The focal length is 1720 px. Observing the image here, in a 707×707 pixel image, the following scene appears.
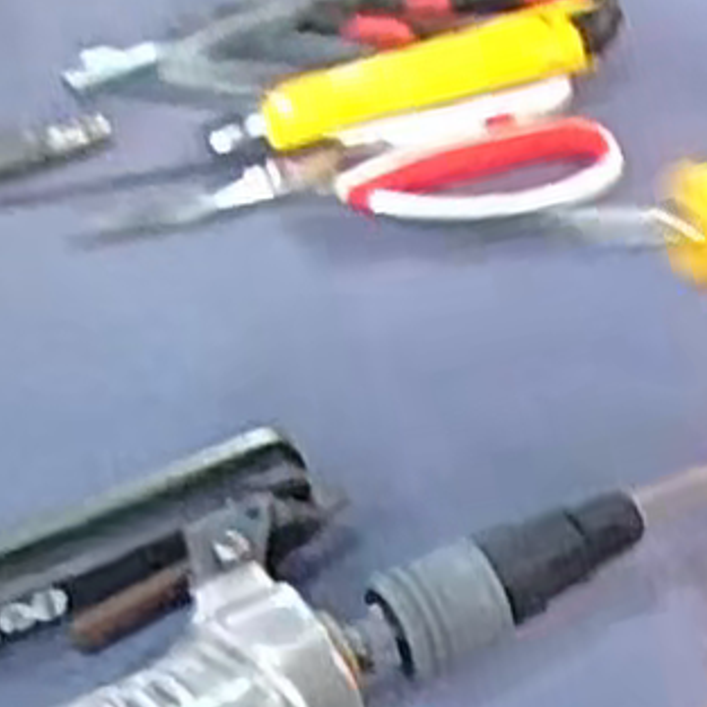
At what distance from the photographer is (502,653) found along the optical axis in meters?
0.42

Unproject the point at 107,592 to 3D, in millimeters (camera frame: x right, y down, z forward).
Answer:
(-62, 61, 439)

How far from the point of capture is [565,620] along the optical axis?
0.42 m

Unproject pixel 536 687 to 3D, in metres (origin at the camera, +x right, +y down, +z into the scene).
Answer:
(0.045, 0.082, 0.416)

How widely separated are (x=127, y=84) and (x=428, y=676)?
34.6 cm

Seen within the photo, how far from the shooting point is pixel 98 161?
635mm

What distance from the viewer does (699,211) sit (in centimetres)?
35.6

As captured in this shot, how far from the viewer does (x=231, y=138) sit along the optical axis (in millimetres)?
625

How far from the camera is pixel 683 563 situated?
44.4 centimetres

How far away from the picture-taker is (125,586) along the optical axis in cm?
43.9

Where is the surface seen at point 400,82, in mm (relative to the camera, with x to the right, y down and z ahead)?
(17, -96, 622)

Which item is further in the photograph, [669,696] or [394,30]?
[394,30]

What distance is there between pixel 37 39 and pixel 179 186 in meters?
0.16

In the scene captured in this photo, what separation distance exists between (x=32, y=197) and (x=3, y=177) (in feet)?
0.06

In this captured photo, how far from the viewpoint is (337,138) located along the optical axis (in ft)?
2.04

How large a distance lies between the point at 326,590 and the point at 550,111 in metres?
0.23

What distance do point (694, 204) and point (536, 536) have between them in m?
0.10

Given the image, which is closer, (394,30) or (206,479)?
(206,479)

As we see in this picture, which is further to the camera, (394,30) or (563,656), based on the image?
(394,30)

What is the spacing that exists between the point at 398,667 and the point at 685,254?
0.409 feet

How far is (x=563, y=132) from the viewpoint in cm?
60.9
